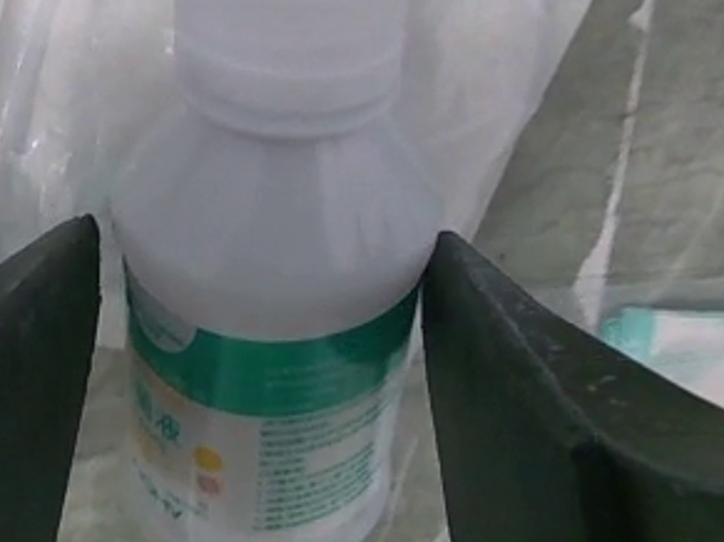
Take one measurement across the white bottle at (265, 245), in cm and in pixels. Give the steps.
Physical span ≈ 4.3 cm
Endpoints: (112, 216), (420, 275)
Span in pixels = √((420 - 112)² + (275 - 216)²) = 314 px
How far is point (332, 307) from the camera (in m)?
0.124
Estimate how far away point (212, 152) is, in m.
0.124
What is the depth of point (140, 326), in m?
0.137
